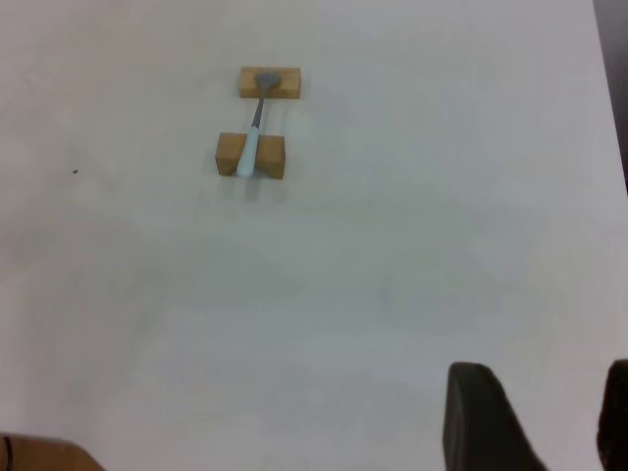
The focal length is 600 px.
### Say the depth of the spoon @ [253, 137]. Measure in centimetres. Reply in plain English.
Looking through the camera, the spoon @ [253, 137] is about 55.2 centimeters away.

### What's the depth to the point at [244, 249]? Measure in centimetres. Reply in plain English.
The point at [244, 249] has a depth from the camera of 54.0 centimeters.

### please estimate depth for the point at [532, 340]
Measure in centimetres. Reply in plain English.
The estimated depth of the point at [532, 340] from the camera is 49.5 centimeters.

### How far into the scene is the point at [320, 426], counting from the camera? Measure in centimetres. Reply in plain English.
Seen from the camera, the point at [320, 426] lies at a depth of 46.2 centimeters.

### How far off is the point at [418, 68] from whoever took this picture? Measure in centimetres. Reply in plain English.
The depth of the point at [418, 68] is 64.9 centimeters.

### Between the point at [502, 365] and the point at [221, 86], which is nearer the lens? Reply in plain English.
Depth-wise, of the point at [221, 86] and the point at [502, 365], the nearer is the point at [502, 365].

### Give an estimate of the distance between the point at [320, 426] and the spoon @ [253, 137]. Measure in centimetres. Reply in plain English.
The spoon @ [253, 137] lies at a distance from the point at [320, 426] of about 26.2 centimeters.

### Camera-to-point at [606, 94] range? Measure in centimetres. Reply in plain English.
From the viewpoint of this photo, the point at [606, 94] is 62.8 centimeters away.

